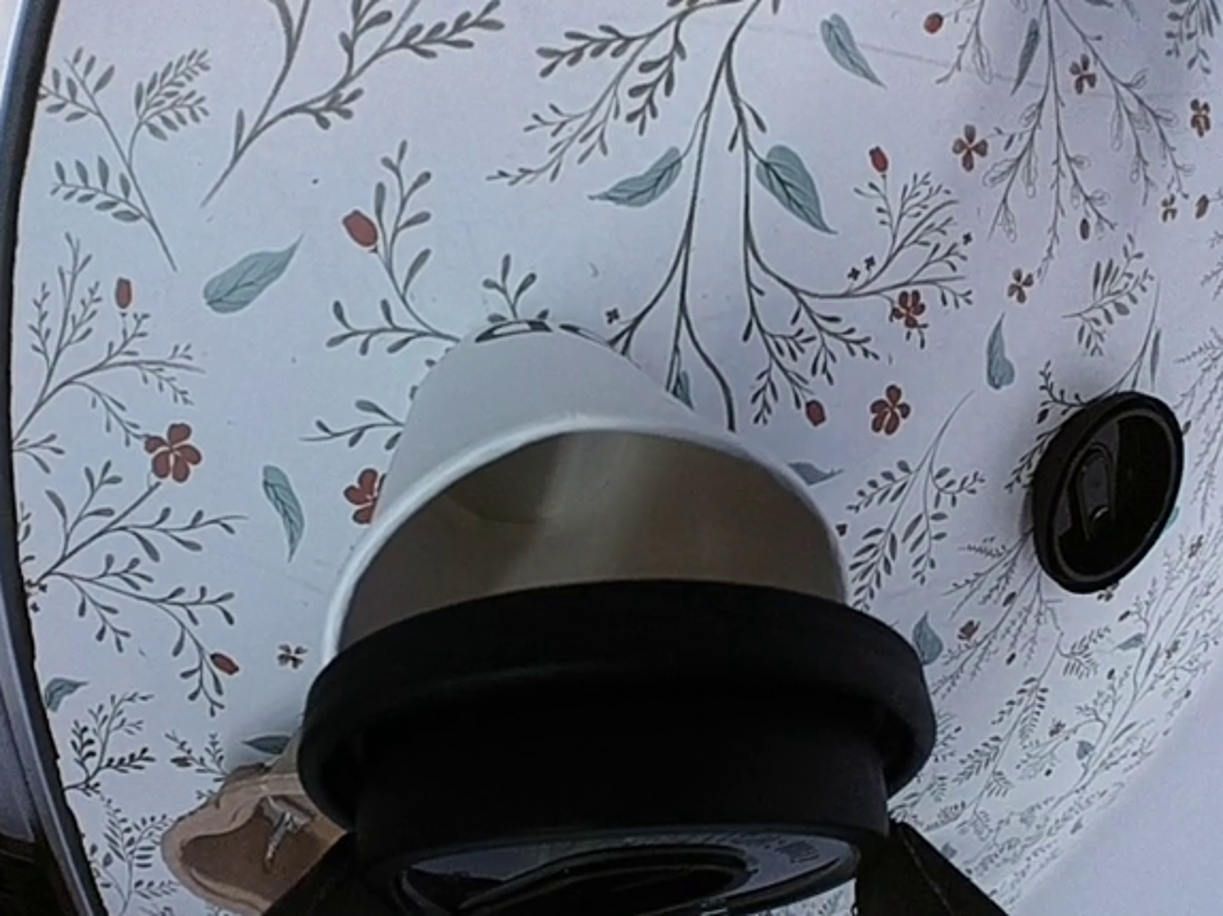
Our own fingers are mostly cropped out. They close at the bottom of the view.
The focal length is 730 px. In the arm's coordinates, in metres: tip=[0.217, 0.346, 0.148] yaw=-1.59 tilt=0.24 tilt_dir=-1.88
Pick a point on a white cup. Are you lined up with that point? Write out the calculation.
White cup: at (544, 467)
Going straight down, the gripper lands at: (626, 871)
Offset right in the picture ~ 0.007 m, ignoring height (the point only appears left of the landing spot because of the viewpoint)
Offset up in the picture ~ 0.009 m
Picture right, in the arm's axes = (cos(yaw), sin(yaw)) = (cos(-1.59), sin(-1.59)) = (-0.019, -1.000)
Picture up, in the arm's axes = (-sin(yaw), cos(yaw)) = (1.000, -0.019)
Move = offset right * picture right + offset up * picture up = 0.007 * (-0.019, -1.000) + 0.009 * (1.000, -0.019) = (0.009, -0.007) m
Goal = tip + move = (0.217, 0.346) + (0.009, -0.007) = (0.226, 0.339) m
Distance to move = sqrt(0.009**2 + (-0.007)**2) = 0.011 m
Lined up (within 0.02 m)? 0.011 < 0.02, so yes
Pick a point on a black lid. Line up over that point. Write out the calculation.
Black lid: at (1109, 473)
Going straight down, the gripper lands at: (626, 871)
Offset right in the picture ~ 0.249 m
Offset up in the picture ~ -0.032 m, ignoring height (the point only appears above the landing spot because of the viewpoint)
Picture right, in the arm's axes = (cos(yaw), sin(yaw)) = (cos(-1.59), sin(-1.59)) = (-0.019, -1.000)
Picture up, in the arm's axes = (-sin(yaw), cos(yaw)) = (1.000, -0.019)
Move = offset right * picture right + offset up * picture up = 0.249 * (-0.019, -1.000) + (-0.032) * (1.000, -0.019) = (-0.037, -0.248) m
Goal = tip + move = (0.217, 0.346) + (-0.037, -0.248) = (0.180, 0.098) m
Distance to move = sqrt((-0.037)**2 + (-0.248)**2) = 0.251 m
Lined up to begin with (within 0.02 m)? 0.251 >= 0.02, so no
